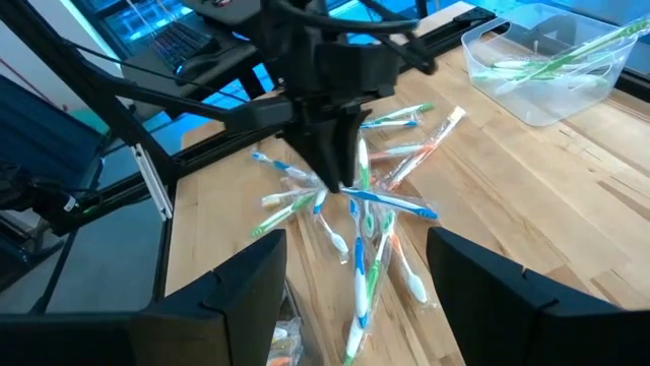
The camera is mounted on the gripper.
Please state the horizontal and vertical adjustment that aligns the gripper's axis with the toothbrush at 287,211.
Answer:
You'd move 7.7 cm left and 16.1 cm down.
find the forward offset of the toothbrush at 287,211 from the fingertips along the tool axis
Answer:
Around 35.5 cm to go.
